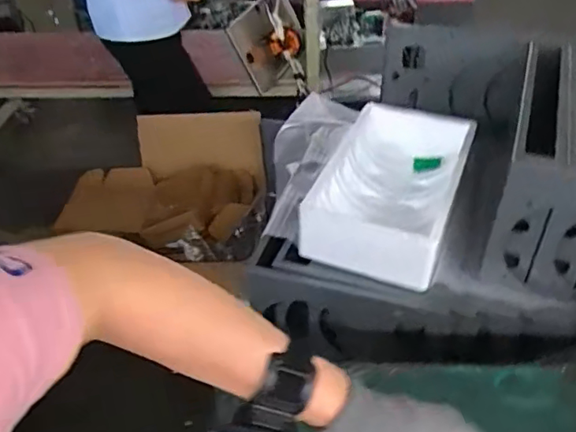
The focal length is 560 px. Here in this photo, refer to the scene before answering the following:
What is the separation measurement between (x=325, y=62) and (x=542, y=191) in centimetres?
207.2

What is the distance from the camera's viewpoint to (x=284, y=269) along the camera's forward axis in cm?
108.2

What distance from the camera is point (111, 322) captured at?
0.361 meters

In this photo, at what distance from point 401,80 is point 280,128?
1.113ft

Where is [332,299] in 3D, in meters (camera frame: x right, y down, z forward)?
(0.085, 0.161, 1.079)

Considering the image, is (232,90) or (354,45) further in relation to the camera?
(354,45)

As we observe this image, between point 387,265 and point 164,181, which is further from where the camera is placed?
point 164,181

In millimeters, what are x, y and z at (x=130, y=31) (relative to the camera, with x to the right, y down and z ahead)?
(-475, -557, 1672)

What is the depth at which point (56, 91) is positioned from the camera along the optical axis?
216.5 centimetres

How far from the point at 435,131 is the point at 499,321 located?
45.8cm

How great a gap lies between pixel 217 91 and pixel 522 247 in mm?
1485

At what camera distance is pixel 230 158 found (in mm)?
2017

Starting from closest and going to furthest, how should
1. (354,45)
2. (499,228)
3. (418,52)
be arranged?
(499,228) → (418,52) → (354,45)

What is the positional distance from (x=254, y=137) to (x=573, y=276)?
3.969ft

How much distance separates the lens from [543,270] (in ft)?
3.269

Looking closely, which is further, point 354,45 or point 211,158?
point 354,45

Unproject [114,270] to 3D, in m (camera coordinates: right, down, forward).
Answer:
(-0.112, 0.035, 0.357)

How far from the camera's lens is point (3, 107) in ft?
8.595

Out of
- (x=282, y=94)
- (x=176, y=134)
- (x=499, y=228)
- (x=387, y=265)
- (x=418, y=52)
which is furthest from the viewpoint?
(x=282, y=94)

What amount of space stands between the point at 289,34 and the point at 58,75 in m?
0.912

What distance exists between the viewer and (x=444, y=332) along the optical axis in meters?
1.022

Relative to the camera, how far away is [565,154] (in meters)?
0.859

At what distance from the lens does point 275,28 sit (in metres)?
2.074
